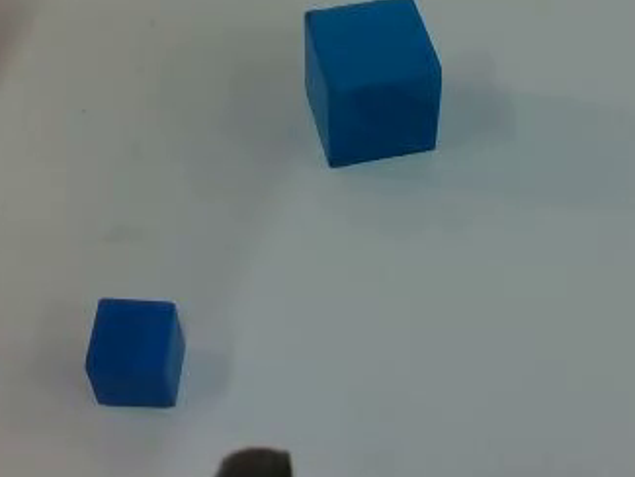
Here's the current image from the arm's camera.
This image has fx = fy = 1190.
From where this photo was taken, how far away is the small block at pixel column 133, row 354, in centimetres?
42.7
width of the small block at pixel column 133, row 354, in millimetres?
37
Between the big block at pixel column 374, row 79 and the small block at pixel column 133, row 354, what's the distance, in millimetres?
150
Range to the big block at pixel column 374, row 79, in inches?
19.2
